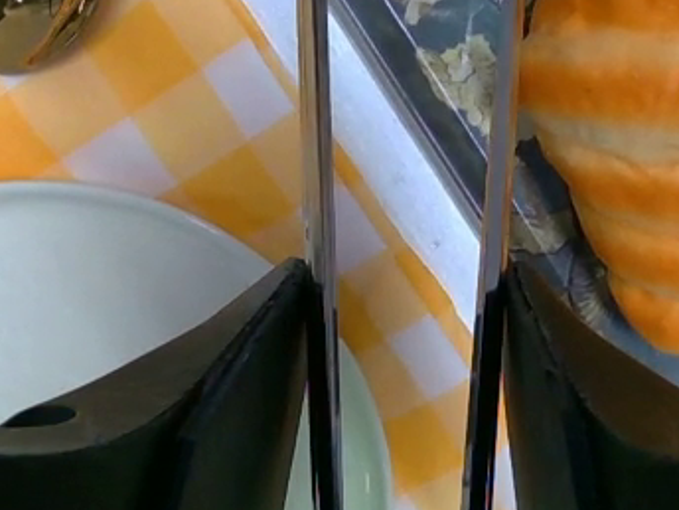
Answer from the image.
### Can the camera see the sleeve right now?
No.

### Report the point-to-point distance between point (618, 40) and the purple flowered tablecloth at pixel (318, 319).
Not found.

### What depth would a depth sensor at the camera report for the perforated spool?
Not in view.

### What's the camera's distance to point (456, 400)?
254 millimetres.

